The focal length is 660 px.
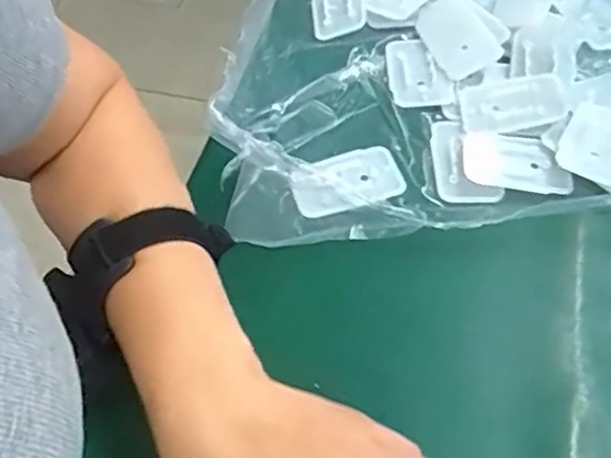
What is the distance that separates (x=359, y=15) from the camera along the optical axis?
492 mm

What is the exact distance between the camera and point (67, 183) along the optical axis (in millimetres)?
340

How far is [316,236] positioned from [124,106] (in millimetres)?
129

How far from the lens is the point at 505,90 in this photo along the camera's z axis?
432 mm

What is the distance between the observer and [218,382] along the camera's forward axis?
29.7cm

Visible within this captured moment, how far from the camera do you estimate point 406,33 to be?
0.486 m

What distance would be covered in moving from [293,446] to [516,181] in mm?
220

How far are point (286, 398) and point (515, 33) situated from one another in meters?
0.310

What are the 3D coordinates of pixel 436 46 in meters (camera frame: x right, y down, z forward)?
(0.096, -0.134, 0.472)

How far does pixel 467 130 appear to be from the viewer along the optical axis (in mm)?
429

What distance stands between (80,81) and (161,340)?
0.138m

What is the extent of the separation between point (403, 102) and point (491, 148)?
0.072 metres

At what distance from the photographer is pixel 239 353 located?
1.017ft

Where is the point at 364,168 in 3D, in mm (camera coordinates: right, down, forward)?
(39, -40, 423)

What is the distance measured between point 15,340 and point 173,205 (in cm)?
13.1

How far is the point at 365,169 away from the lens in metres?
0.423

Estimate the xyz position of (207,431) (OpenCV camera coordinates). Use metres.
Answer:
(-0.040, 0.084, 0.284)

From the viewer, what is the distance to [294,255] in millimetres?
388
